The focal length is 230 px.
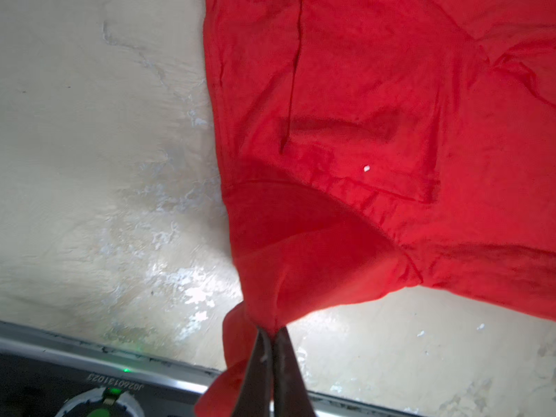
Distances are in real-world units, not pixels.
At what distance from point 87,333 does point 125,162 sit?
0.135 m

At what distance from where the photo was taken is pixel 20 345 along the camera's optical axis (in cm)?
18.1

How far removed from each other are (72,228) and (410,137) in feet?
1.006

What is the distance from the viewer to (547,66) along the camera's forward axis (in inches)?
9.99

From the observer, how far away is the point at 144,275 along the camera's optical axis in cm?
19.6

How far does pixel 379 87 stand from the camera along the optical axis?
22.0 cm

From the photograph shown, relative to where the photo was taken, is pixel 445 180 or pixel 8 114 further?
pixel 445 180

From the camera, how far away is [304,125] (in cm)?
20.8

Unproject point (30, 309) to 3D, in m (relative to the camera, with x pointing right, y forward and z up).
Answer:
(-0.195, 0.181, -0.075)

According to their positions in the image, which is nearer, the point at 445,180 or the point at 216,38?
the point at 216,38

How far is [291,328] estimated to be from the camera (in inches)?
8.99

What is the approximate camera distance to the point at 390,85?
221 millimetres

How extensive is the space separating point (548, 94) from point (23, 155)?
0.501 metres

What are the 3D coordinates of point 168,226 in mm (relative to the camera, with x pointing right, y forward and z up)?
(-94, 197, -14)

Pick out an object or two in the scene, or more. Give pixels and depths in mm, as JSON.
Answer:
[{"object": "red t-shirt", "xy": [384, 126], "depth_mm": 222}]

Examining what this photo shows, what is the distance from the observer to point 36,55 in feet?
0.546

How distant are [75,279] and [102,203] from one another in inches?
2.43
